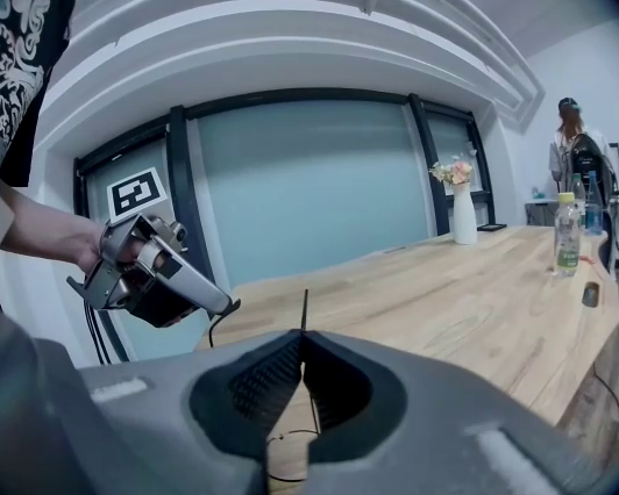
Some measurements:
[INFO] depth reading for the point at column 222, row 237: 97.5 centimeters
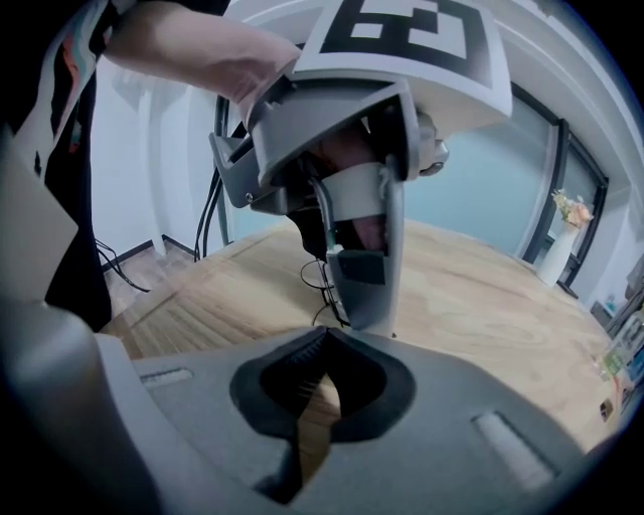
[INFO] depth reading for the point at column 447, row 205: 76.6 centimeters
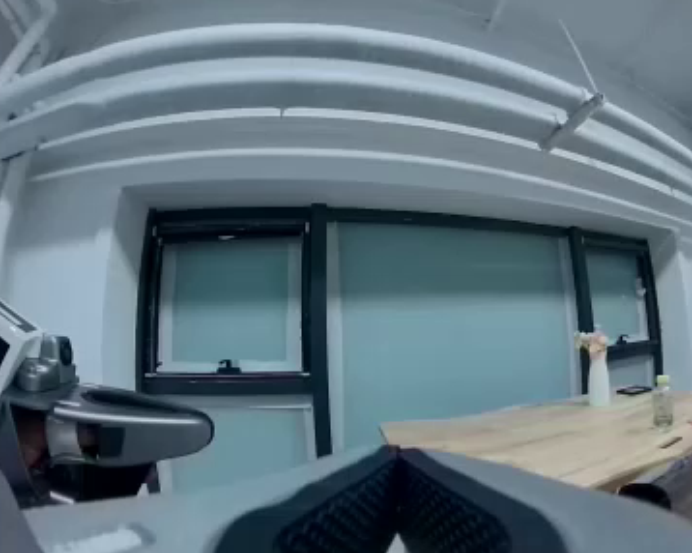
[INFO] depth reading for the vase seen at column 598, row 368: 93.0 centimeters
